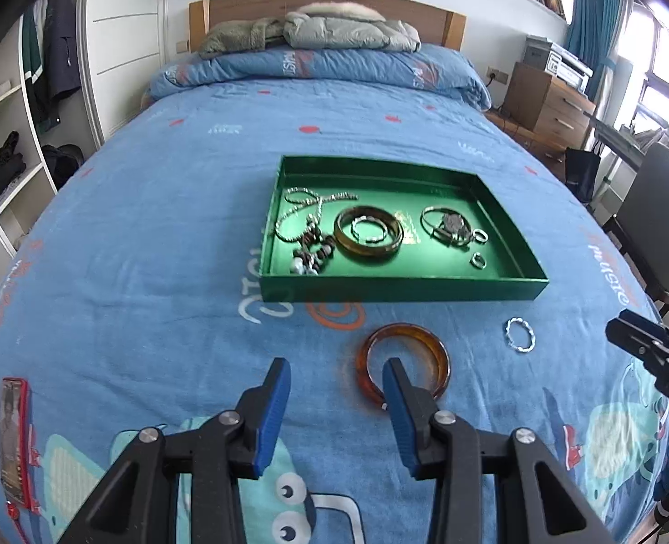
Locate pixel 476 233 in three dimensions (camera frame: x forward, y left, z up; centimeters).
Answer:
(32.6, -18.3, 5.2)

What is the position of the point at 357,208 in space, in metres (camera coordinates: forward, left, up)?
(0.314, -0.026, 0.073)

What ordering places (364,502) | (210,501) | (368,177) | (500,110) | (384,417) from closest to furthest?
(210,501) < (364,502) < (384,417) < (368,177) < (500,110)

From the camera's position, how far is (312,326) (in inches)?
8.87

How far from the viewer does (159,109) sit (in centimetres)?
71.6

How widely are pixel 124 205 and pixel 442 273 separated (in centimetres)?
45.0

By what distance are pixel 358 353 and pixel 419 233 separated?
6.71 inches

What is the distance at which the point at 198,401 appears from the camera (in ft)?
0.580

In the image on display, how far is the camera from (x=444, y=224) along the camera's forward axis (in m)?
0.319

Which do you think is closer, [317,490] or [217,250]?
[317,490]

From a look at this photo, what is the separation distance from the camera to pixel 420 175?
15.11 inches

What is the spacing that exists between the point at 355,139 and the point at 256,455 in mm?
527

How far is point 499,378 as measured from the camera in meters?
0.202

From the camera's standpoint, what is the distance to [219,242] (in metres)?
0.281

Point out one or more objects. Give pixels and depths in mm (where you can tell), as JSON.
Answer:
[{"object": "amber bangle", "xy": [405, 364]}, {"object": "bedspread", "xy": [159, 239], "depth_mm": 283}]

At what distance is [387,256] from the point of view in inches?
11.19

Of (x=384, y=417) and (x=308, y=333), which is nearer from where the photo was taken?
(x=384, y=417)

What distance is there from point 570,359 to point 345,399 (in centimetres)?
25.2
